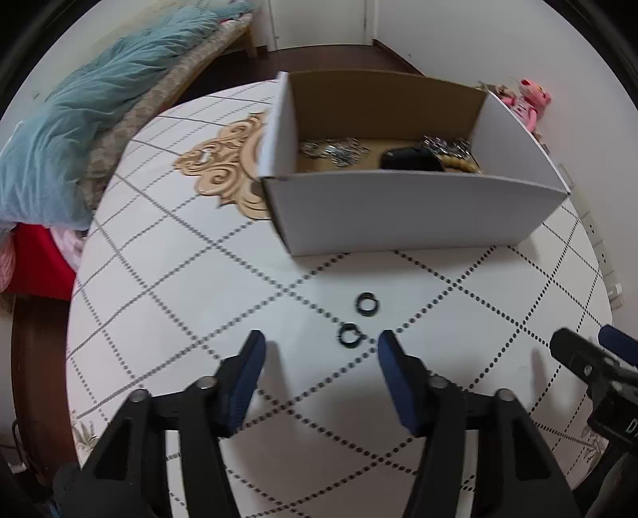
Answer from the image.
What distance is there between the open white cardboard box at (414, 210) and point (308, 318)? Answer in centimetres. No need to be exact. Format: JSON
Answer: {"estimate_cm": 8}
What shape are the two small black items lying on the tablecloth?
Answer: Round rings
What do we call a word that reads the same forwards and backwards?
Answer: It is called a palindrome.
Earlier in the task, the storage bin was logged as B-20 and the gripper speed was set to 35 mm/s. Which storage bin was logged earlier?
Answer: Bin B-20
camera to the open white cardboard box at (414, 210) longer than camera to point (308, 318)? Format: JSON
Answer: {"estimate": false}
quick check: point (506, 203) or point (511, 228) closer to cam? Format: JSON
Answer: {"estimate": "point (506, 203)"}
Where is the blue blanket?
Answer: On the bed
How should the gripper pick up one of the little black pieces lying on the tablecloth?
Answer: Come down slowly from above and close the fingertips gently around its outer edge.
